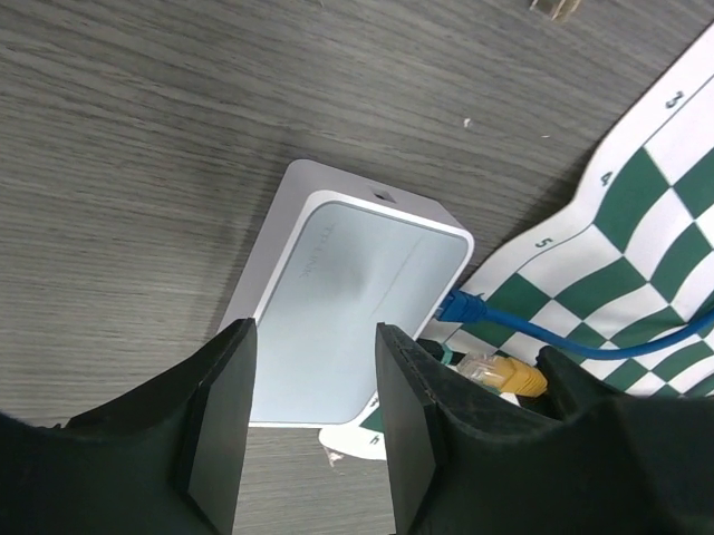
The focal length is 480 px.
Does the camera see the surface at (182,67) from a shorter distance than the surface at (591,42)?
Yes
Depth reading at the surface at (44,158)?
It's about 123 millimetres away.
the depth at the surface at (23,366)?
Roughly 158 millimetres from the viewpoint.
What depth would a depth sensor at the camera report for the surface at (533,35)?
Around 157 millimetres.
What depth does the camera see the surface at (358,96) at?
Maybe 147 millimetres.
